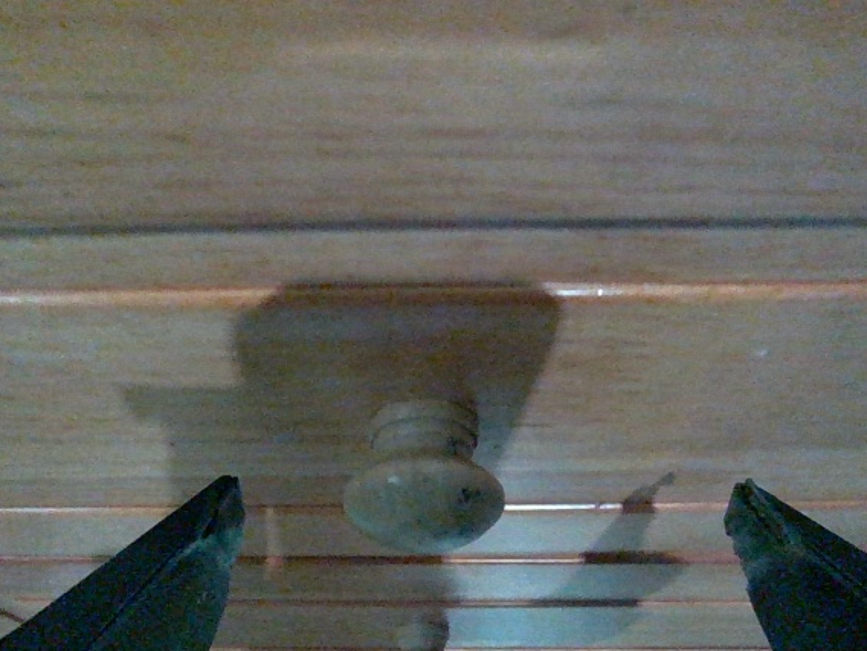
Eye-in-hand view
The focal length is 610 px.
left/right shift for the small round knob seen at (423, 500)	Left 1.0 cm.
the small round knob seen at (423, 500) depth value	8.4 cm.
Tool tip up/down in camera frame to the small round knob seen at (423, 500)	Up.
